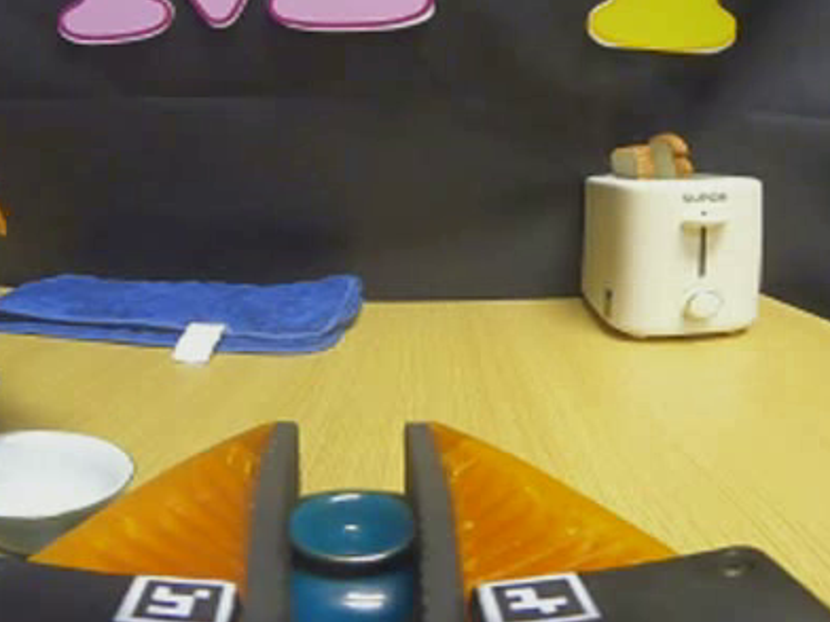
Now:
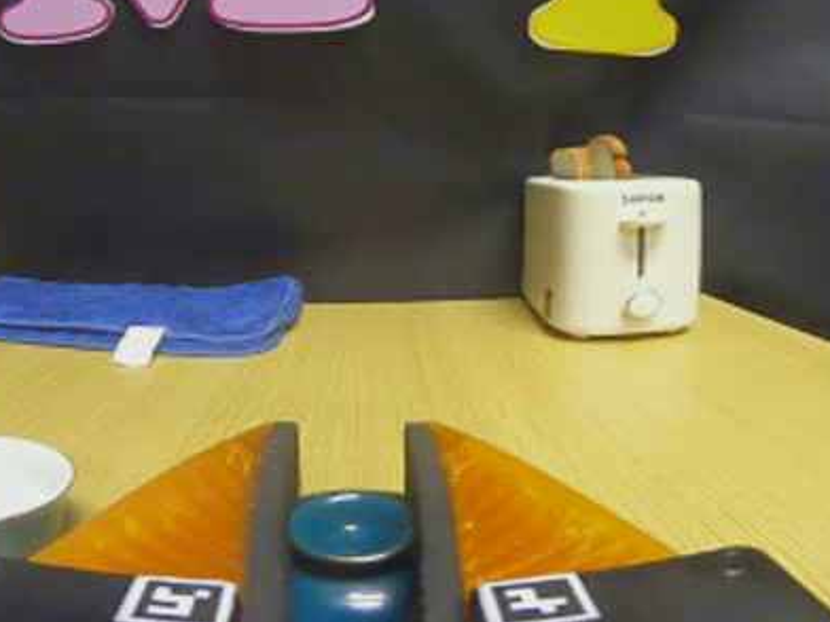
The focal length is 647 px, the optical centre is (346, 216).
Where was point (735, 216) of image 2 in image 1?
[796, 216]
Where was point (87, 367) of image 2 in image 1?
[148, 363]
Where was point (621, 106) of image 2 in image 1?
[682, 104]
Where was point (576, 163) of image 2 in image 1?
[638, 162]
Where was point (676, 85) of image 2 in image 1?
[736, 83]
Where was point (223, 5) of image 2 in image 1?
[283, 4]
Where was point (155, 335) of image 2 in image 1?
[215, 332]
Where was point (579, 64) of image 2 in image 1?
[639, 62]
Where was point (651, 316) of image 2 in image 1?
[711, 316]
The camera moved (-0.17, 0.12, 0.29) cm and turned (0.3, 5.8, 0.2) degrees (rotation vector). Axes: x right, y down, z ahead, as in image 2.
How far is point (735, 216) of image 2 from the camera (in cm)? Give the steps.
Same point in image 1: (796, 216)
Lens distortion: too large to triangulate
Estimated depth ≈ 59.4 cm
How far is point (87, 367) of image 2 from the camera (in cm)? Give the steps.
Same point in image 1: (148, 363)
Lens distortion: too large to triangulate
Estimated depth ≈ 43.1 cm
